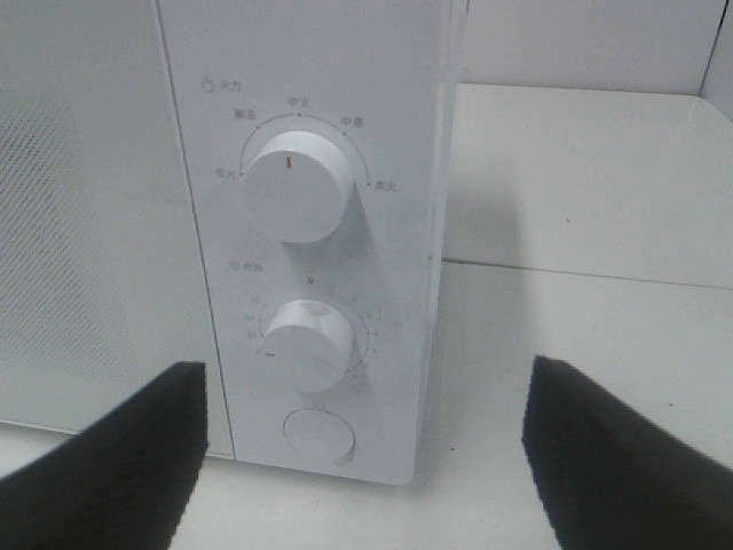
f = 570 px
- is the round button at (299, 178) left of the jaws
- Yes
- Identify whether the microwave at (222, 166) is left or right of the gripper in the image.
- From what I can see, left.
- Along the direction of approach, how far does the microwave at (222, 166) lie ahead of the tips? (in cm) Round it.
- About 11 cm, forward only.
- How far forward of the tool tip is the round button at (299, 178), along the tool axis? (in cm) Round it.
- 9 cm from the fingertips.
